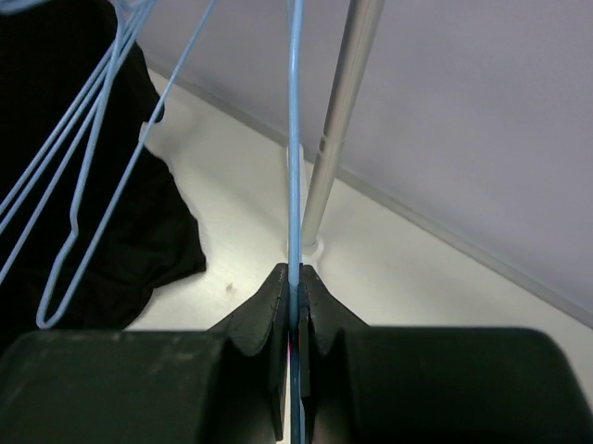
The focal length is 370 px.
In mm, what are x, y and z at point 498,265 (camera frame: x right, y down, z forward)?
(343, 76, 603)

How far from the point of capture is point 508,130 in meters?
0.433

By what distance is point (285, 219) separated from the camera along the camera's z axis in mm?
587

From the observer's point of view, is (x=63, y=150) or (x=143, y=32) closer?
(x=63, y=150)

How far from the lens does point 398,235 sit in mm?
602

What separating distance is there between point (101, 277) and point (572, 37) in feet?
1.944

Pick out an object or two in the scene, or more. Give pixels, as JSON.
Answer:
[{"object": "hanger", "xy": [296, 139]}]

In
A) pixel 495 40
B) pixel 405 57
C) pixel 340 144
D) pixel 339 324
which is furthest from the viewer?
pixel 405 57

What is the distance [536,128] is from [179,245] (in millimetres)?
474

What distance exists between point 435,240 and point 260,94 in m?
0.384

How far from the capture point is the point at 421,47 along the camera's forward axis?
413mm

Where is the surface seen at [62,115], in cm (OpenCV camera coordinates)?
(-25.4, -11.6, 39.8)

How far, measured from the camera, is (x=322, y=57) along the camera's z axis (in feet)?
1.633

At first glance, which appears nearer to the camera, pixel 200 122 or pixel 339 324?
pixel 339 324

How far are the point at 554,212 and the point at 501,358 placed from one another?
1.837 feet

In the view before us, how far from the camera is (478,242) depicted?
604 millimetres

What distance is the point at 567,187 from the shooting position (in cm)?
44.5

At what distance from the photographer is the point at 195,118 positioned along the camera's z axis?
2.141 ft
